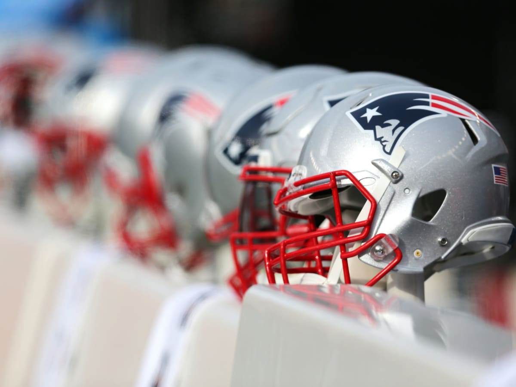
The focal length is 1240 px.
Calculate the distance from the facemask bar seen at 324,235 to the white chin strap seen at 363,216. Measure in meters.
0.05
closer to camera: the facemask bar seen at 324,235 or the blurred helmet seen at 281,166?
facemask bar
Sanity check: how long is the football helmet seen at 176,149 really? Measure in meters.
0.35
